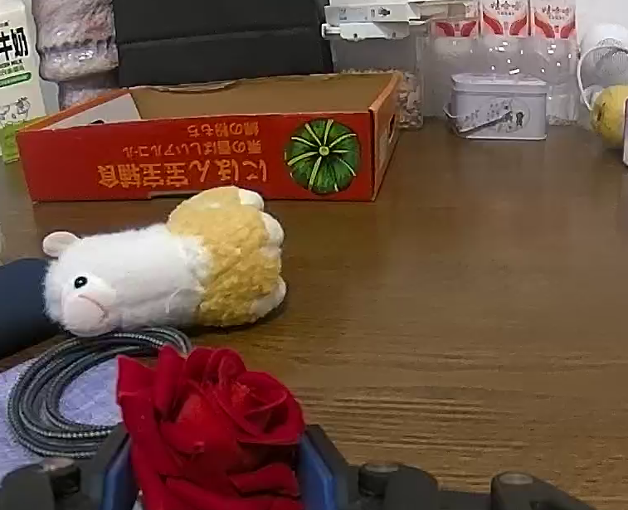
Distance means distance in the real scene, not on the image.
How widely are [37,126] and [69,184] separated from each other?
7.9 cm

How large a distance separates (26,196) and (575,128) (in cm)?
63.6

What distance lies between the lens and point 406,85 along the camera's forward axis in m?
0.69

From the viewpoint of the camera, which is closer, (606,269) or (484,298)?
(484,298)

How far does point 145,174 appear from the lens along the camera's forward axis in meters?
0.51

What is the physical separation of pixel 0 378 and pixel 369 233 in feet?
0.84

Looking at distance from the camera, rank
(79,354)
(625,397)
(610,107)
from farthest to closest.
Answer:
(610,107), (79,354), (625,397)

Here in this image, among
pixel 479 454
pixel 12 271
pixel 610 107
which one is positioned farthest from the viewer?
pixel 610 107

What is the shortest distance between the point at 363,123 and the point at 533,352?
235 mm

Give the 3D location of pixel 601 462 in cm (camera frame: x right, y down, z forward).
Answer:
(11.3, 7.6, 21.0)

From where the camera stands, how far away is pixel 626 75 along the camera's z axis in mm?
663

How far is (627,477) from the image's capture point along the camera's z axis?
200 millimetres

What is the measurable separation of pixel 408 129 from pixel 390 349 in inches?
18.30

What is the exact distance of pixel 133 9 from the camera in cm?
69.7

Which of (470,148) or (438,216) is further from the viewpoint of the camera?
(470,148)

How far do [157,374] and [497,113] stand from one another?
1.960ft

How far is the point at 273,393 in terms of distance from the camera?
0.14m

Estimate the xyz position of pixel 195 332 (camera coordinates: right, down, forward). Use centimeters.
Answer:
(-6.0, 4.0, 30.9)

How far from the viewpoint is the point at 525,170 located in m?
0.55

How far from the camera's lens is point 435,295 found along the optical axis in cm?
33.9

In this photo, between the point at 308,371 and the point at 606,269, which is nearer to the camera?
the point at 308,371

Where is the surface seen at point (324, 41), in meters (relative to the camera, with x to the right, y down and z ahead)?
(0.017, -0.243, 0.677)

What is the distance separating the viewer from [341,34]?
66.8 cm
